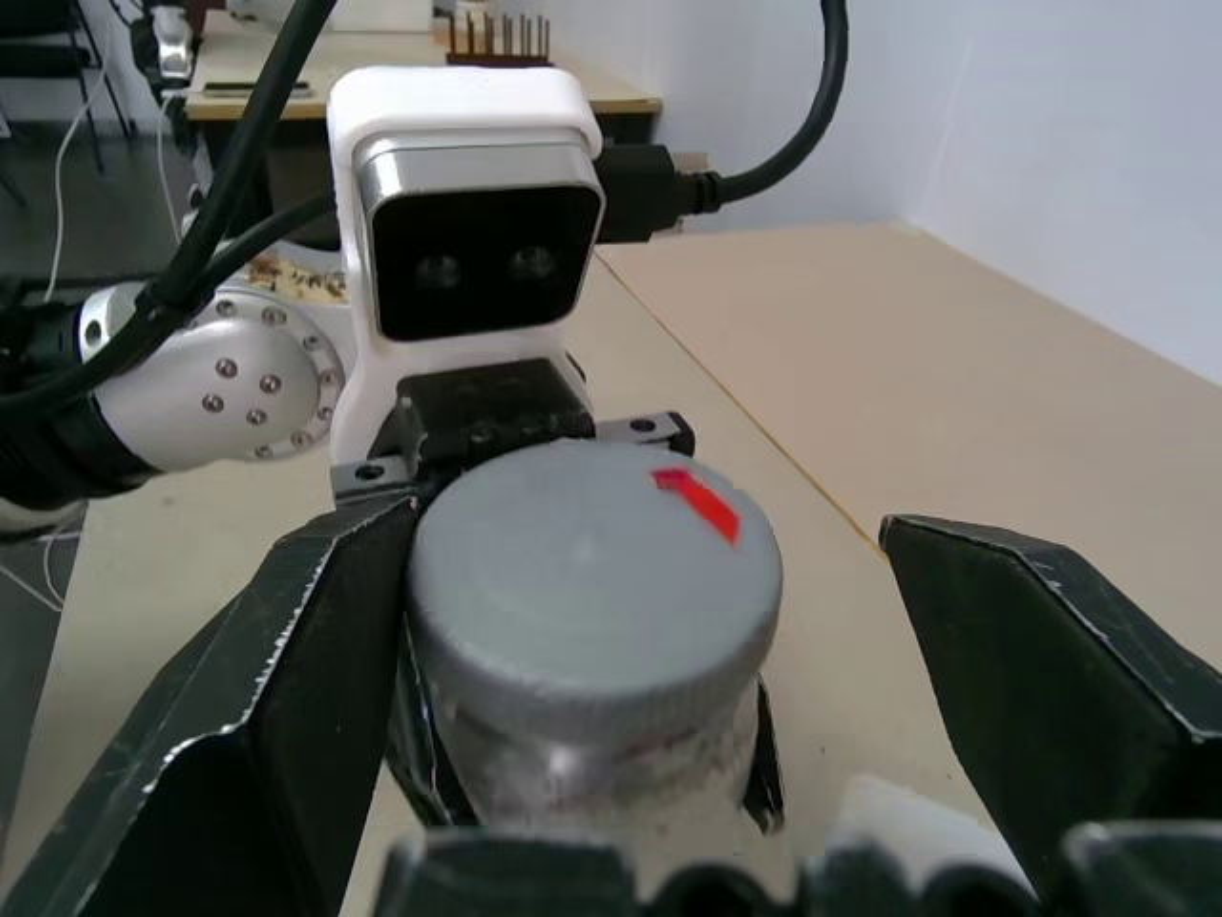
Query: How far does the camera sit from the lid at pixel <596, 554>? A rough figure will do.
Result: The estimated depth of the lid at pixel <596, 554> from the camera is 9 cm.
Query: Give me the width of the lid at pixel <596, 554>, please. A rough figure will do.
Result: A gripper closing on the lid at pixel <596, 554> needs an opening of about 5 cm.
